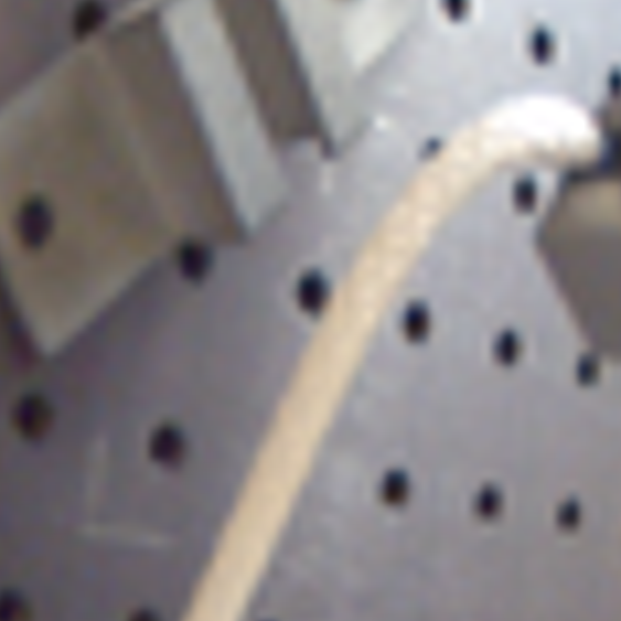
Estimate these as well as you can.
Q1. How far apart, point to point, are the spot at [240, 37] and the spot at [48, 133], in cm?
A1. About 3.3 cm apart.

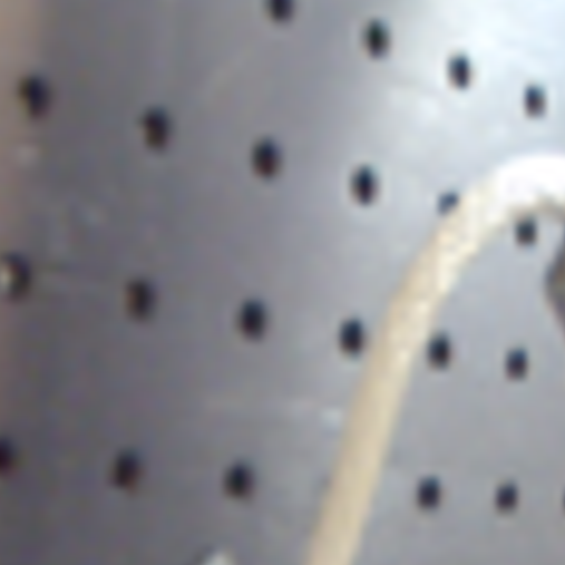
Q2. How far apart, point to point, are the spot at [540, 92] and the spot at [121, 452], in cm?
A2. About 12.5 cm apart.

